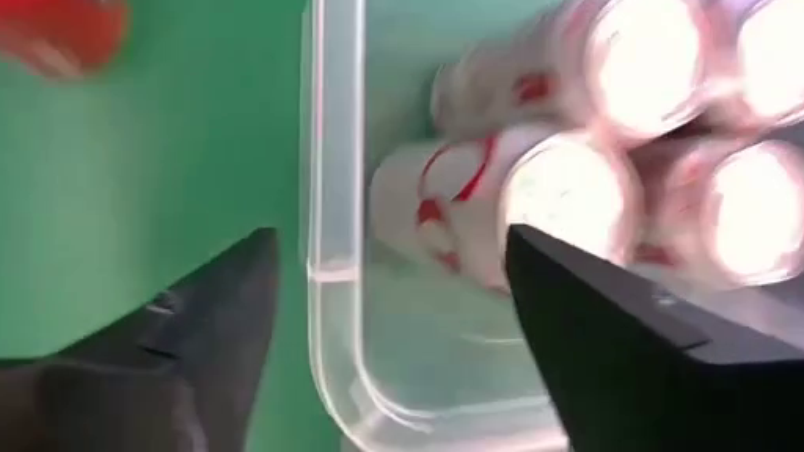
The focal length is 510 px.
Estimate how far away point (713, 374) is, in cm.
5.4
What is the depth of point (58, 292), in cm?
23.6
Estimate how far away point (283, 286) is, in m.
0.27
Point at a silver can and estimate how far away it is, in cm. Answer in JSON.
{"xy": [599, 68], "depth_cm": 17.0}
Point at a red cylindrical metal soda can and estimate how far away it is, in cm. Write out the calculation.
Position in the image: (734, 198)
Edge pixels: (727, 138), (727, 287)
Size in pixels = 287 - 138 = 149 px
Physical size ~ 5.7 cm
Depth = focal length * physical size / size in pixels = 510 * 5.7 / 149 = 19.5 cm
